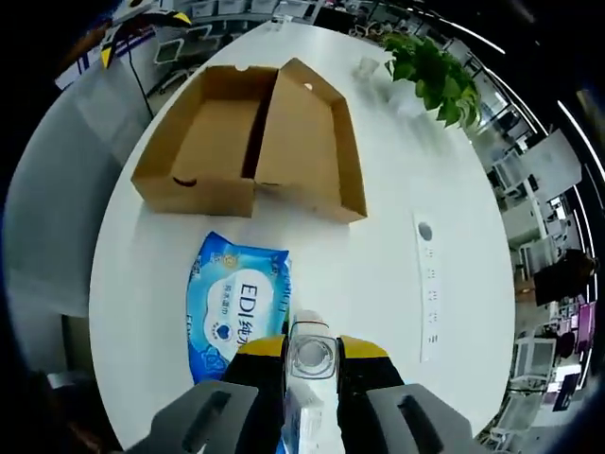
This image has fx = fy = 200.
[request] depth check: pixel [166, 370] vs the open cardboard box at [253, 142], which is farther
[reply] The open cardboard box at [253, 142]
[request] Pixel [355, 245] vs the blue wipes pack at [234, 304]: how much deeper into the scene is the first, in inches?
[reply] 4.1 inches
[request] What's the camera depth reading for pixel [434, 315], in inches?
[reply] 12.2 inches
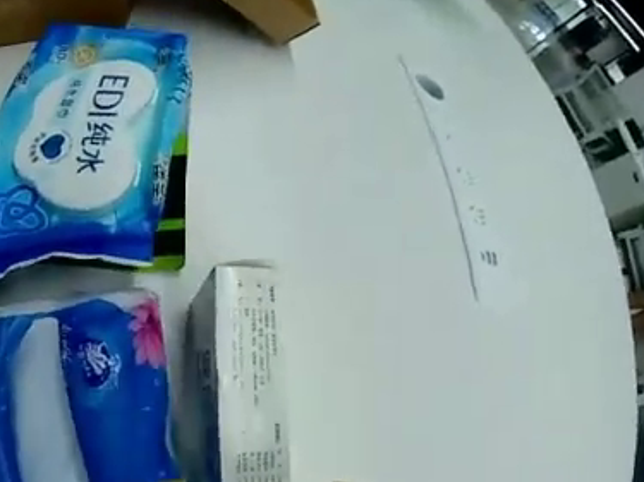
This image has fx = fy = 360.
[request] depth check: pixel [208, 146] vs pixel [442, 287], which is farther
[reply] Pixel [442, 287]
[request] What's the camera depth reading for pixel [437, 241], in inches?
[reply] 11.6 inches
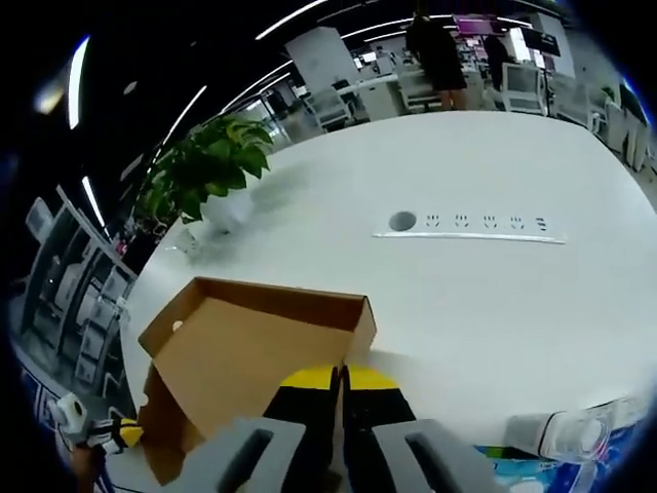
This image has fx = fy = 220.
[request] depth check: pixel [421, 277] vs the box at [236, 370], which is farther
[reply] Pixel [421, 277]
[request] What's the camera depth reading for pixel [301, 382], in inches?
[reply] 3.3 inches
